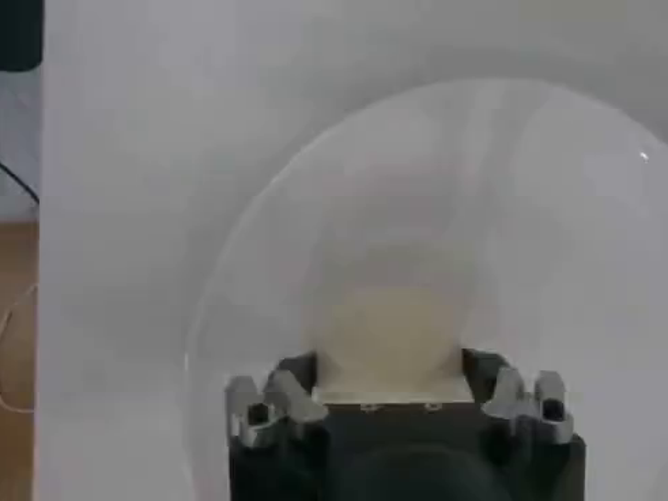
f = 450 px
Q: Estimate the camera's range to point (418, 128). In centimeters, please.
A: 21.3 cm
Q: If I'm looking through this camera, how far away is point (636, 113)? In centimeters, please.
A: 24.3 cm
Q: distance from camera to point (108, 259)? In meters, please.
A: 0.224 m
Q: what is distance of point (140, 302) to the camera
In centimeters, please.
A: 22.6 cm
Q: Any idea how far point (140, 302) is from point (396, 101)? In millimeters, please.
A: 158 mm
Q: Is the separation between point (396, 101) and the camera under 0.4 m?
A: yes
